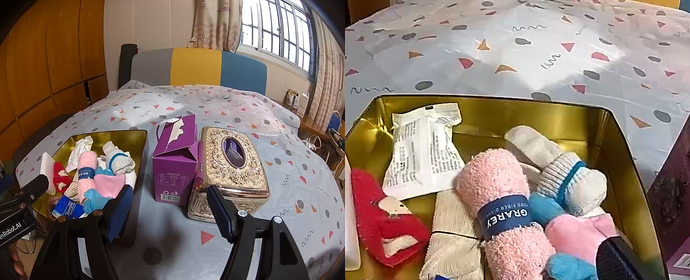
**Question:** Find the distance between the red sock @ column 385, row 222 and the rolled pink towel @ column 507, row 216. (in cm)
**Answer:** 9.5 cm

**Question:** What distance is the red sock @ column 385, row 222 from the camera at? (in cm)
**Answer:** 23.2 cm

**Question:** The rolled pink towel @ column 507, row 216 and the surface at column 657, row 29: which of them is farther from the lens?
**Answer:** the surface at column 657, row 29

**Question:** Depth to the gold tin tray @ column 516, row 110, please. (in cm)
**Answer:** 37.9 cm

